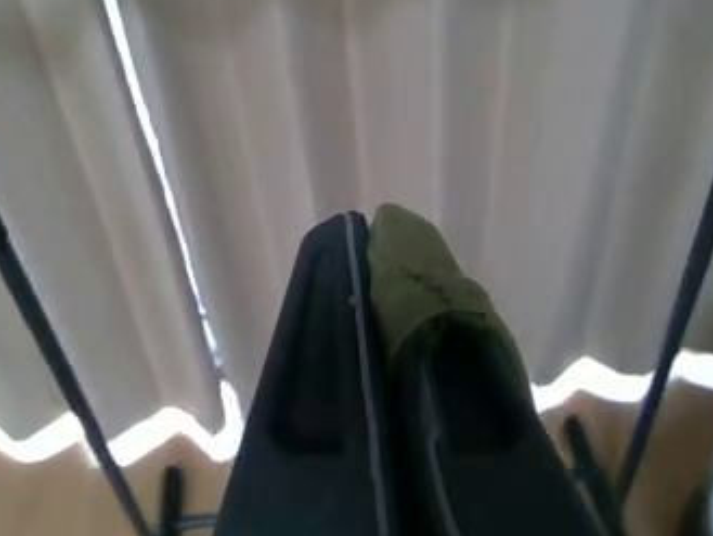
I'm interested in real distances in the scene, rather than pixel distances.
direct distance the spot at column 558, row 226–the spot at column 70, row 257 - 73.0 centimetres
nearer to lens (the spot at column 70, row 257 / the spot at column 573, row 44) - the spot at column 573, row 44
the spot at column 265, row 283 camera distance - 111.9 centimetres
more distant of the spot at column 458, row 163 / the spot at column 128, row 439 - the spot at column 128, row 439
